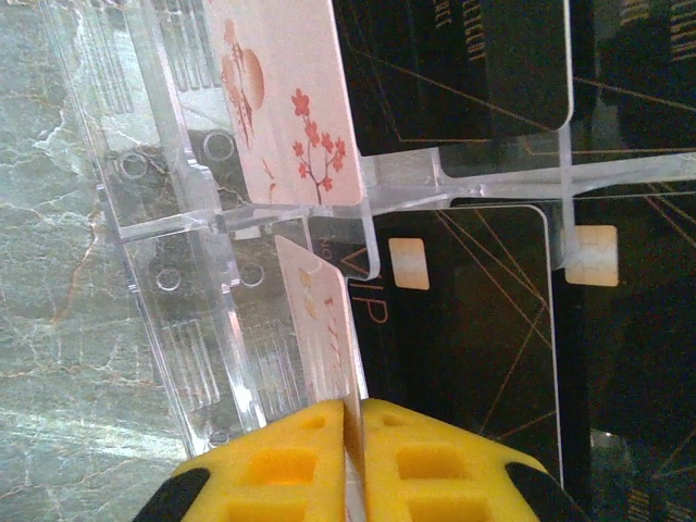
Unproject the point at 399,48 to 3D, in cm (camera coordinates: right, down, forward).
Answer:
(0.9, -3.9, 7.8)

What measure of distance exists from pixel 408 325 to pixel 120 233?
9.5 centimetres

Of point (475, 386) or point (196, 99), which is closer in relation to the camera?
point (475, 386)

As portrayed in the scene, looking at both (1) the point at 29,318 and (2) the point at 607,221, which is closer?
(2) the point at 607,221

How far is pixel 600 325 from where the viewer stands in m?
0.075

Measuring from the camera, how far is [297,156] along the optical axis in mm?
91

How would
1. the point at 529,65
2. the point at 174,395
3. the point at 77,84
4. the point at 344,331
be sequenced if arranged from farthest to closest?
1. the point at 174,395
2. the point at 77,84
3. the point at 344,331
4. the point at 529,65

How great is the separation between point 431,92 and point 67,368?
0.135m

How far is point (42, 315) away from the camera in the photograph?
0.421ft

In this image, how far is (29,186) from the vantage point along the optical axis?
0.121 m

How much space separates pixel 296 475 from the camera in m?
0.073

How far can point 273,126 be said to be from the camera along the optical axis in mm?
95

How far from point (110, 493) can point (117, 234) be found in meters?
0.090

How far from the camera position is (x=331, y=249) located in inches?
3.74

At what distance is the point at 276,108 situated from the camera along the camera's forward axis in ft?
0.297

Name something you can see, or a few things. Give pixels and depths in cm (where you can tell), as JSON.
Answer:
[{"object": "clear acrylic rack", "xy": [185, 218]}, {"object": "pale pink credit card", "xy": [321, 315], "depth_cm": 9.4}]

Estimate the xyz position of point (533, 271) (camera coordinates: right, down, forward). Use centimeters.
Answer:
(3.1, 0.2, 7.2)

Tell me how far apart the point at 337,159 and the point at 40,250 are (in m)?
0.102
